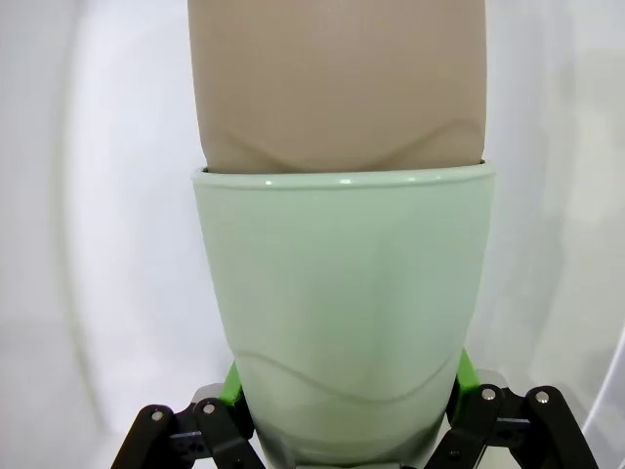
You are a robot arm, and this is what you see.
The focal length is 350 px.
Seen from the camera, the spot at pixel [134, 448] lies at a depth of 2.9 inches.
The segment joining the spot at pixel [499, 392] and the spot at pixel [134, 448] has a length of 4.2 inches.
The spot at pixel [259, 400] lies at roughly 3.5 inches from the camera.
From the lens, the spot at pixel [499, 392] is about 3.6 inches away.
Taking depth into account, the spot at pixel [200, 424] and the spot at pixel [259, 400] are 0.8 inches apart.
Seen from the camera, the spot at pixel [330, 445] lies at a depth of 3.4 inches.
